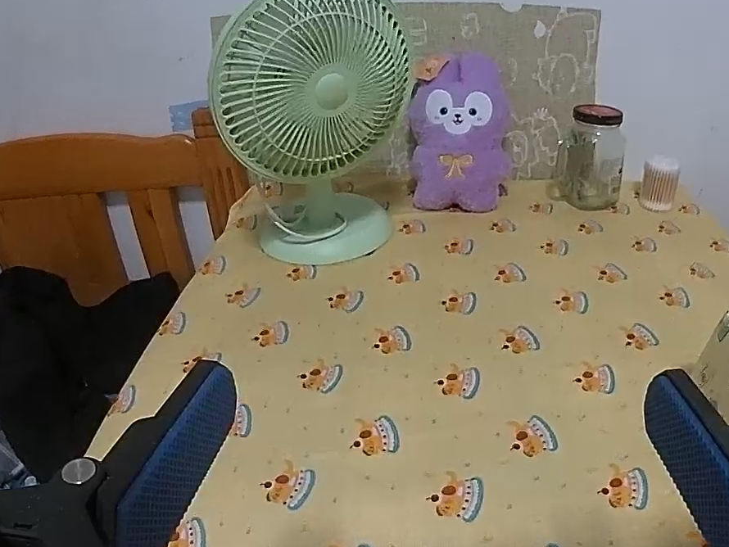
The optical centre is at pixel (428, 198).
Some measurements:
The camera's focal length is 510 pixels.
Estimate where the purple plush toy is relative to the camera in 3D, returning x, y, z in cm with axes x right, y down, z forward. (3.3, -15.4, 67.8)
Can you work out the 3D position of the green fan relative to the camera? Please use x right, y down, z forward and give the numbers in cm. (-11.8, -13.2, 44.8)
